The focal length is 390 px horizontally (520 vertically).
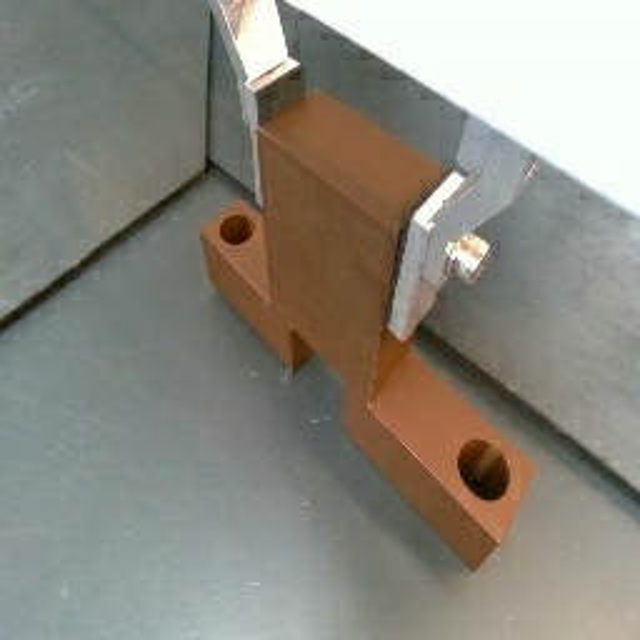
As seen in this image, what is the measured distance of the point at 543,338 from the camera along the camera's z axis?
185 millimetres

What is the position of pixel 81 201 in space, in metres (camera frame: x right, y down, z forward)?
(-0.148, -0.058, 0.248)

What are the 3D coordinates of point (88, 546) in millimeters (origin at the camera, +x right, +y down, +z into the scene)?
(-97, 72, 167)

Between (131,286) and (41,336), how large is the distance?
0.053 meters

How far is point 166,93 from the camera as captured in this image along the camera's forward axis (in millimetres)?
279

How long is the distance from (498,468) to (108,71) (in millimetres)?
292

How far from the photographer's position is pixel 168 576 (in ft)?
0.528

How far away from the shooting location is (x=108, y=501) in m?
0.177

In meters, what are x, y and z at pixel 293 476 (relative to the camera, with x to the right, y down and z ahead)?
(-0.009, 0.053, 0.181)

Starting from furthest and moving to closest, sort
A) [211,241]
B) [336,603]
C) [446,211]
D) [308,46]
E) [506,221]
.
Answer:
[308,46]
[211,241]
[506,221]
[336,603]
[446,211]

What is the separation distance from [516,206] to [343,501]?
0.136 meters

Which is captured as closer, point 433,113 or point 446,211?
point 446,211

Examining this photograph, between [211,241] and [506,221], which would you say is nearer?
[506,221]

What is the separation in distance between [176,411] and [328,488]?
0.083 metres

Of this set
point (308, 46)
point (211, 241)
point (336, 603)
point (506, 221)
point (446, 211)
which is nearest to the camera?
point (446, 211)

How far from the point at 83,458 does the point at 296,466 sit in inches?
4.05

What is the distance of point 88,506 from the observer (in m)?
0.176

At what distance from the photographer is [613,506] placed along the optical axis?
0.559 feet

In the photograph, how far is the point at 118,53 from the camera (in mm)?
261

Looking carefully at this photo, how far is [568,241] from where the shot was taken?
0.181 m

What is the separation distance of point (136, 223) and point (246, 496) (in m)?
0.175

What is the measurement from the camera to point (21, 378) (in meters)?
0.211
